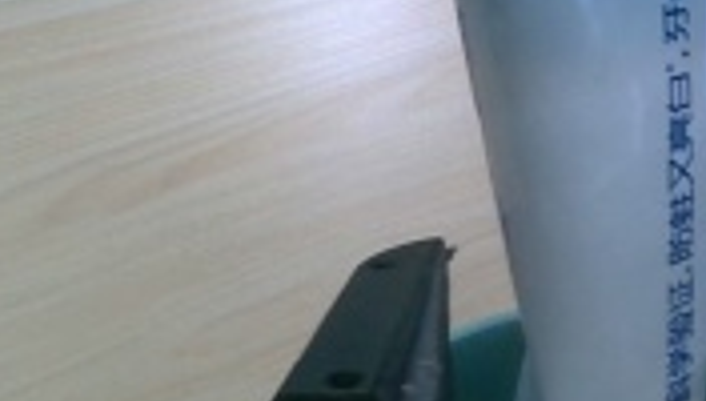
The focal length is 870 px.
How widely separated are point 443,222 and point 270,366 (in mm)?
70

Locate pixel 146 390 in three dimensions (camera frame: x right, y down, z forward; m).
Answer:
(-0.053, 0.051, 0.244)

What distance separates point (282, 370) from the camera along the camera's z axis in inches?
9.61

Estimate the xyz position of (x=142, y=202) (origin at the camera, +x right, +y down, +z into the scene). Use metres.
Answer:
(-0.062, 0.001, 0.287)

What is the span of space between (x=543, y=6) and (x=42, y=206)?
0.24 m

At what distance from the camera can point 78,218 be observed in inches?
11.19

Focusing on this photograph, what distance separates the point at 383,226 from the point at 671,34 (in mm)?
200

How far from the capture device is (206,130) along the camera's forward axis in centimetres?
30.5

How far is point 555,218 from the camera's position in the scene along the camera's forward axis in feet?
0.24

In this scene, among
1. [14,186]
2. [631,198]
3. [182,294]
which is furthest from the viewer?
[14,186]

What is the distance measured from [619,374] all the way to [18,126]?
0.880ft

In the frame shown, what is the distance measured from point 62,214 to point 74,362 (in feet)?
0.17

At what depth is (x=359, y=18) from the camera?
1.118ft

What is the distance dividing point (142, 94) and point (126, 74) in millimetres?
12

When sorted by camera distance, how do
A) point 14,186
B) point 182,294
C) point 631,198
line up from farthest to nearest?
point 14,186, point 182,294, point 631,198

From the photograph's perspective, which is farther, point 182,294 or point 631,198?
point 182,294

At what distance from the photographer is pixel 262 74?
322mm

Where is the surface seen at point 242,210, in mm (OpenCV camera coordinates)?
(-32, 3, 282)

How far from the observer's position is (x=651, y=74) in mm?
79

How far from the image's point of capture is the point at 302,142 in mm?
300

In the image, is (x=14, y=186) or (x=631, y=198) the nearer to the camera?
(x=631, y=198)

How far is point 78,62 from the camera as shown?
0.33 meters
